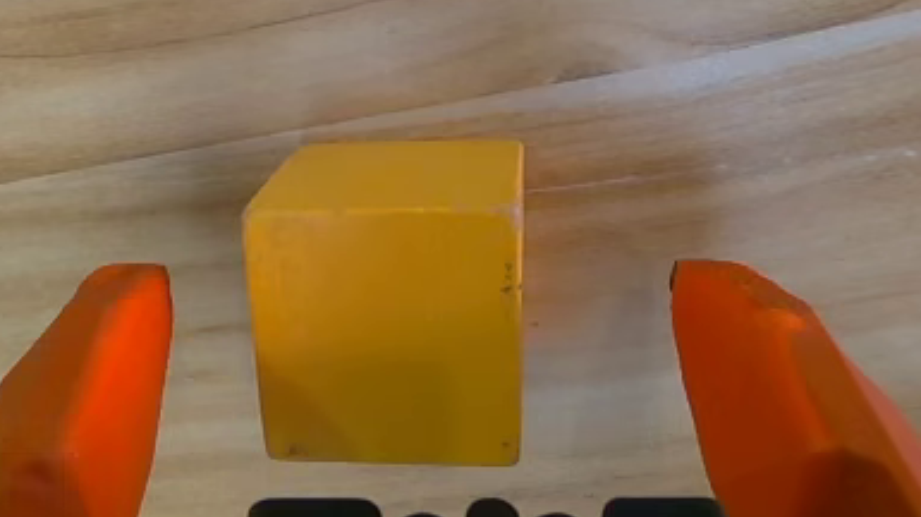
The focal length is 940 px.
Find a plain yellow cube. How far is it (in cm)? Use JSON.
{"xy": [381, 245], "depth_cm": 12.2}
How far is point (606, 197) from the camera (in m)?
0.162
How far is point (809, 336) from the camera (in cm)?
12.0
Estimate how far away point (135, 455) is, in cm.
12.5
